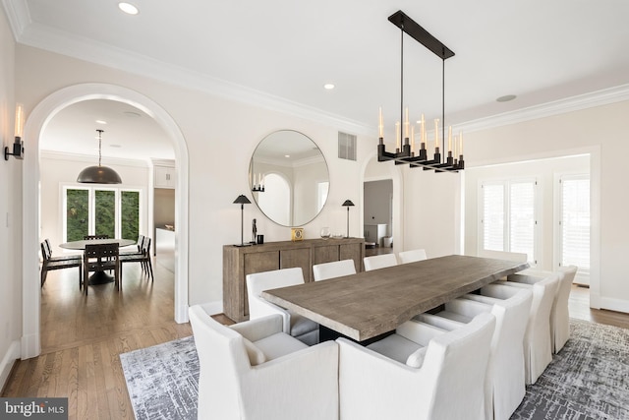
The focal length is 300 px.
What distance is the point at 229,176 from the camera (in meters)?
3.83

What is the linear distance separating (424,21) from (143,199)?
892 cm

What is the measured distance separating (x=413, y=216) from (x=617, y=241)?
2948 mm

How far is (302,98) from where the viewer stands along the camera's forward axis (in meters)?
4.20

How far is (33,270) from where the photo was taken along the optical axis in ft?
8.58

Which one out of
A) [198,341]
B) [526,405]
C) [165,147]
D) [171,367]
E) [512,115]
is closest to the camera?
[198,341]

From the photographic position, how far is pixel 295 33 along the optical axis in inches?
104

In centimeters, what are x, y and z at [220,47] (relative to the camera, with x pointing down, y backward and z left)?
(-157, -288, 91)

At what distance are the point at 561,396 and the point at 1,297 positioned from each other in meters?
4.10

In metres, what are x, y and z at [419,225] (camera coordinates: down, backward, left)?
(0.32, -6.00, -2.11)

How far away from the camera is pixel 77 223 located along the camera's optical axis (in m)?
7.91

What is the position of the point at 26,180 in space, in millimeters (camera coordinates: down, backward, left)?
(-253, -2555, 2477)

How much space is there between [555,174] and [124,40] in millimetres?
7132

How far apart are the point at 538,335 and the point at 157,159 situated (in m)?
9.06

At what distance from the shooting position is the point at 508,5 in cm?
226

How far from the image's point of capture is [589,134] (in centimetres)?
410

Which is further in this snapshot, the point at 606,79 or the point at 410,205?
the point at 410,205

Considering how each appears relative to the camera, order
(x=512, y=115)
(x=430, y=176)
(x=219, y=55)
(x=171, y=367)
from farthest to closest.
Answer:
(x=430, y=176), (x=512, y=115), (x=219, y=55), (x=171, y=367)

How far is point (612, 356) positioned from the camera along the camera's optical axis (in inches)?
105

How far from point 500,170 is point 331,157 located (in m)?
4.02

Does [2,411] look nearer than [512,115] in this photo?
Yes

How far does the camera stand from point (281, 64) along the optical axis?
10.5ft

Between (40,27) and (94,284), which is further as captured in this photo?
(94,284)
